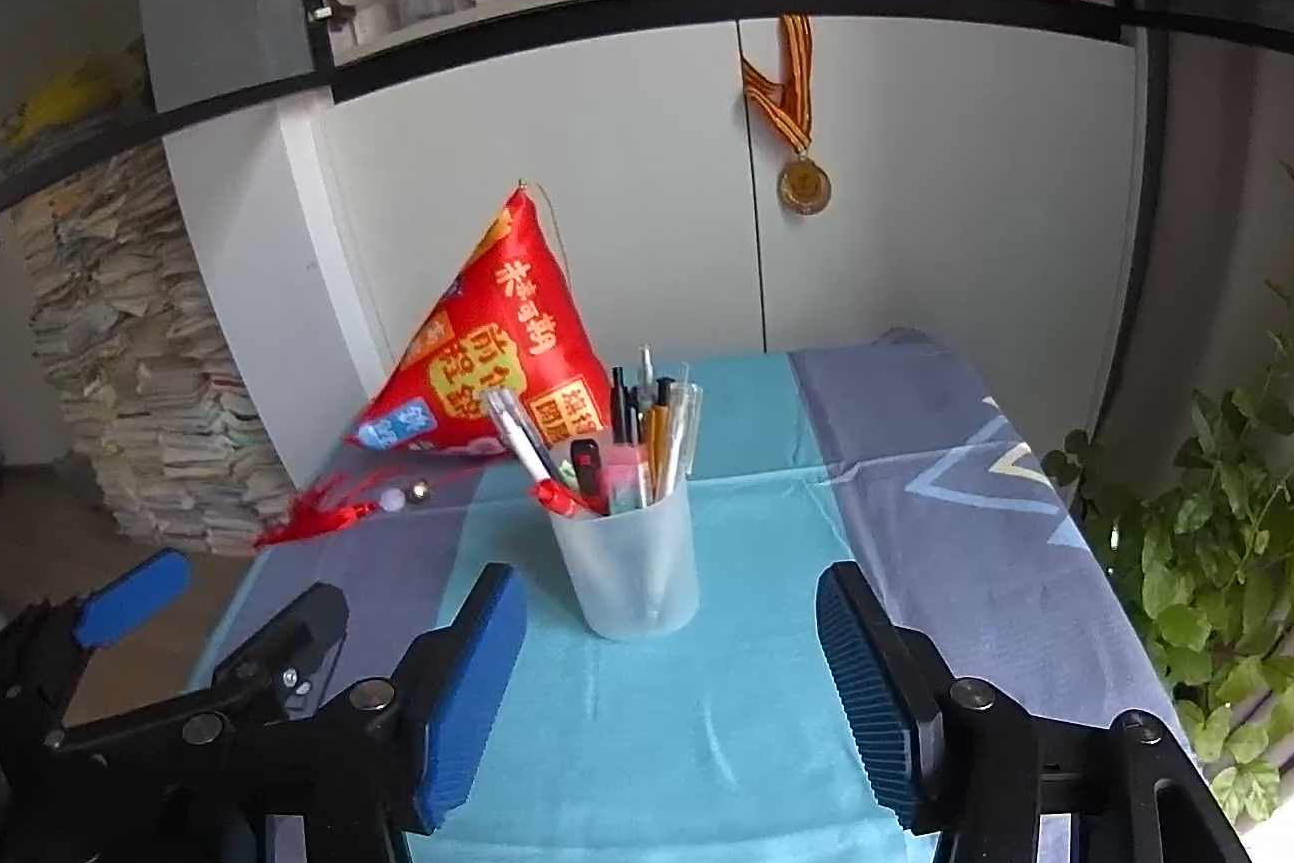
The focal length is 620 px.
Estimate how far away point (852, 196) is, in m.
0.669
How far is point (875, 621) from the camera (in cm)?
9.1
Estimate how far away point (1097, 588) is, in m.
0.288
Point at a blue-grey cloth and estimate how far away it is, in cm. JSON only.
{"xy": [670, 842], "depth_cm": 21.9}
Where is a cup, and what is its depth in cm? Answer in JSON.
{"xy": [631, 567], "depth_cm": 28.5}
